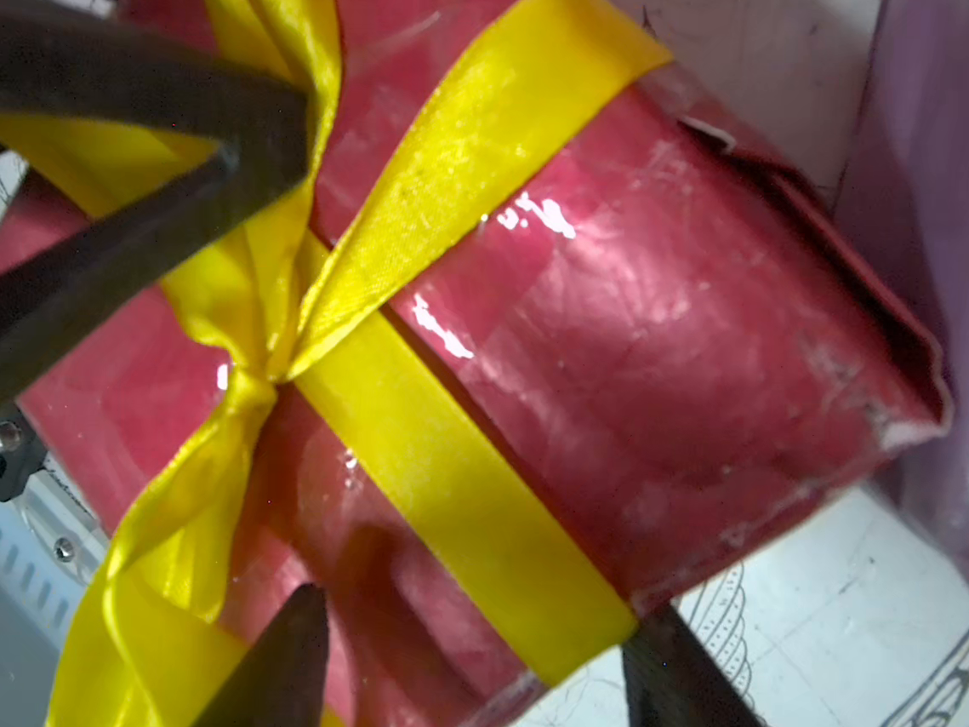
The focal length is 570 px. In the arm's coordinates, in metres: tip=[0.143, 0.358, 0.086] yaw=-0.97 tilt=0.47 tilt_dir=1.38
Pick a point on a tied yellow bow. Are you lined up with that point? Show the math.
Tied yellow bow: at (147, 661)
Spot straight below the gripper: (474, 618)
Gap right in the picture ≈ -0.052 m
Gap up in the picture ≈ -0.008 m
Picture right, in the arm's axes = (cos(yaw), sin(yaw)) = (cos(-0.97), sin(-0.97)) = (0.565, -0.825)
Picture up, in the arm's axes = (-sin(yaw), cos(yaw)) = (0.825, 0.565)
Move = gap right · picture right + gap up · picture up = -0.052 · (0.565, -0.825) + (-0.008) · (0.825, 0.565) = (-0.036, 0.038) m
Target = tip + move = (0.143, 0.358) + (-0.036, 0.038) = (0.107, 0.396) m
Distance to move = √((-0.036)² + 0.038²) = 0.052 m
Lined up (within 0.02 m)? 0.052 ≥ 0.02, so no
